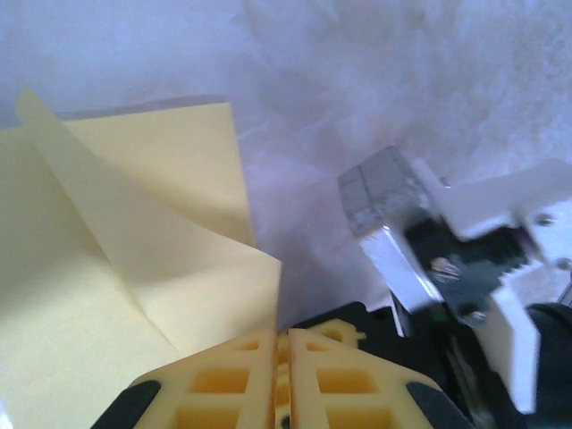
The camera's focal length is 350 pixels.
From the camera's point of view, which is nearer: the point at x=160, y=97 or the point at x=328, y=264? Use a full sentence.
Between the point at x=160, y=97 and the point at x=328, y=264, the one closer to the camera is the point at x=160, y=97.
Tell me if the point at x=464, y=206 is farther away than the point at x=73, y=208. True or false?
False
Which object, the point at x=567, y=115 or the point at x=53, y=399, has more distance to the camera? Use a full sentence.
Ranking the point at x=567, y=115 and the point at x=53, y=399 by depth, the farther comes out as the point at x=567, y=115.
